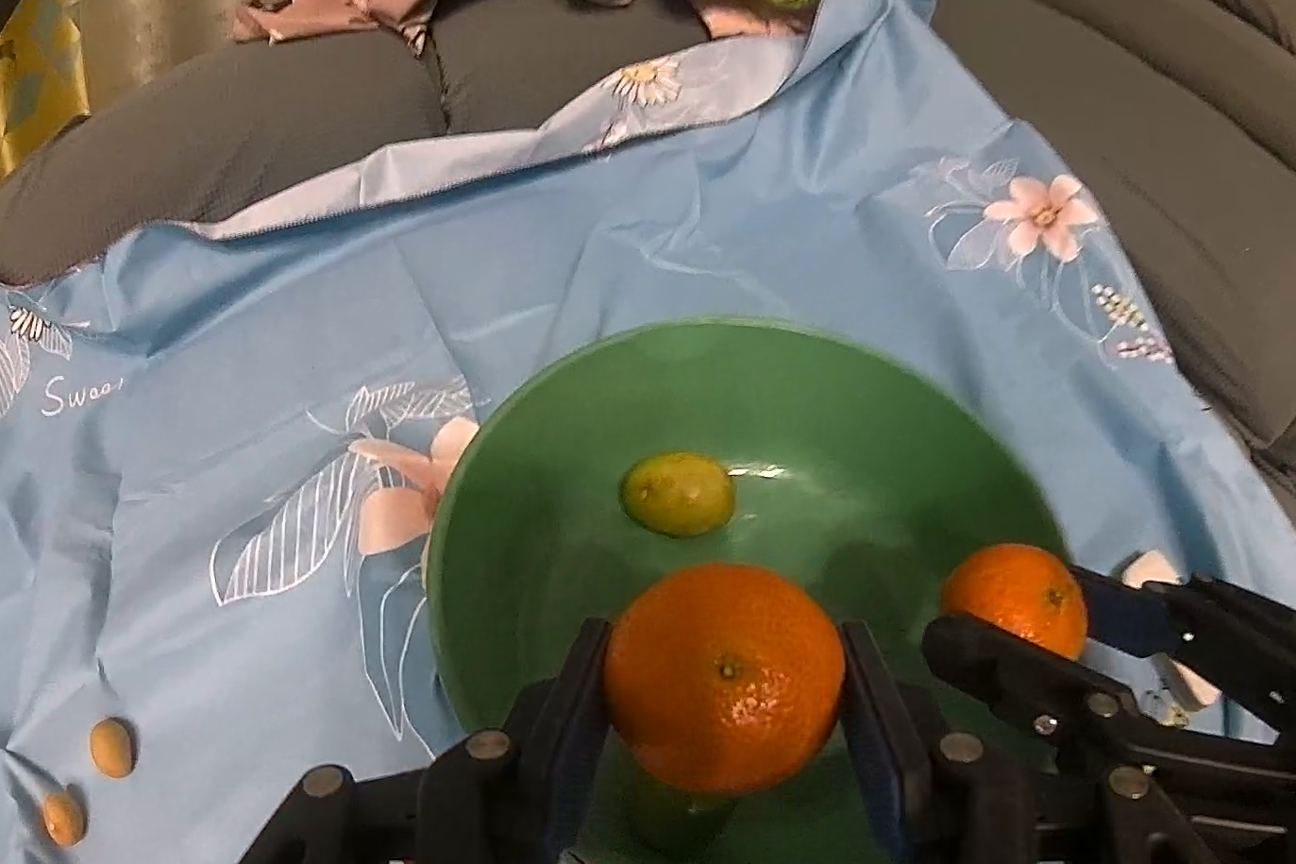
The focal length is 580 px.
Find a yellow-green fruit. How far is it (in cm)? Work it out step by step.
Location: (675, 492)
Endpoints: (620, 494), (733, 494)
Size in pixels = 733 - 620 = 113 px
True size ≈ 4.7 cm
Distance from the camera = focal length * true size / size in pixels = 580 * 4.7 / 113 = 24.1 cm
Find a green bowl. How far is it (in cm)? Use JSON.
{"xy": [869, 483], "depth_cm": 25.9}
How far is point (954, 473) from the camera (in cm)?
22.7
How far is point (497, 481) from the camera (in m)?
0.179
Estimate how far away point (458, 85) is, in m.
0.358
